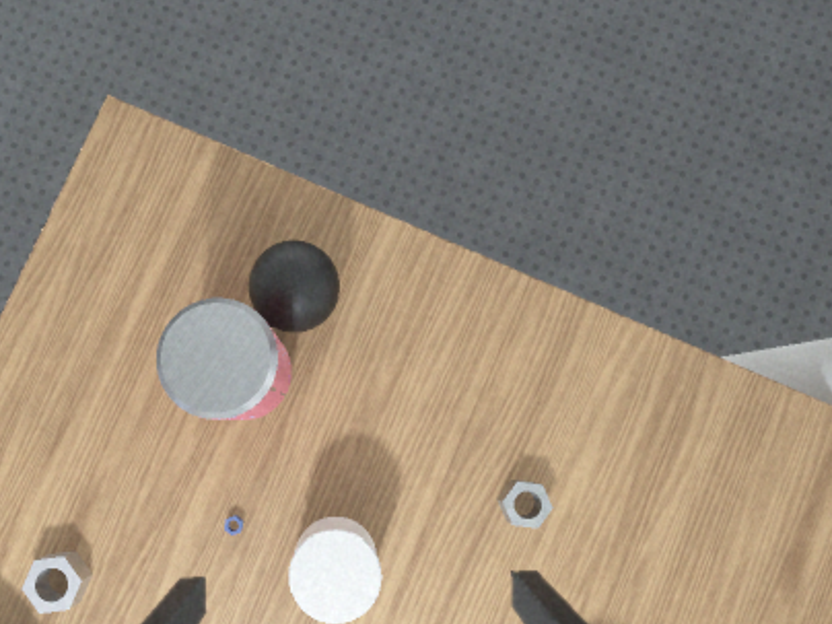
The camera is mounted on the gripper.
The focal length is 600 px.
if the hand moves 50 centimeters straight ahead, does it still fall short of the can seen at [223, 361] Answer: no
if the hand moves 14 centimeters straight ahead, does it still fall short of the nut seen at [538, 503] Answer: yes
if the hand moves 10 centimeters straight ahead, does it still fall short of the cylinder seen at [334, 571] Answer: yes
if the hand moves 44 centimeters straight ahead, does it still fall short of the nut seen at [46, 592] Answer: no
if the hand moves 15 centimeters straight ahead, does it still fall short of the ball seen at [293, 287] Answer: yes
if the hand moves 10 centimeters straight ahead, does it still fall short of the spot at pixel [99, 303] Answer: yes
